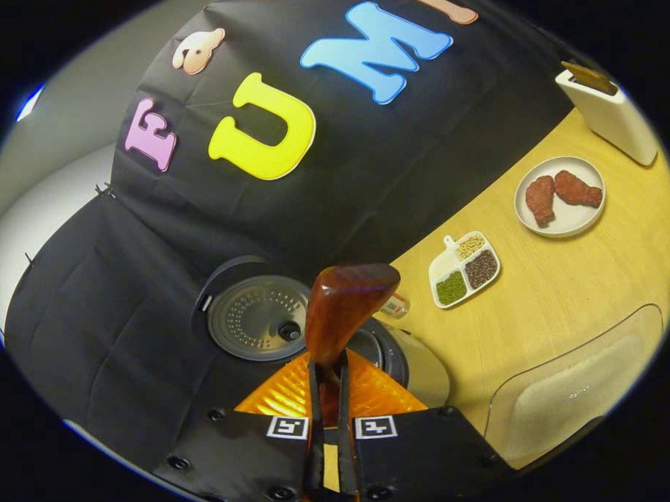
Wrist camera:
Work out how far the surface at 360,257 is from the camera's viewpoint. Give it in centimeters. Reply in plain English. The estimated depth of the surface at 360,257 from the camera is 77.8 cm.
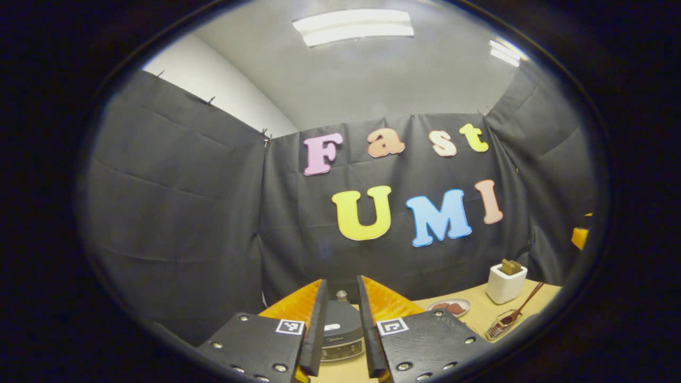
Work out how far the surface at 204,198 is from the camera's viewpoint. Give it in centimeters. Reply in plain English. The estimated depth of the surface at 204,198 from the camera is 72.6 cm.
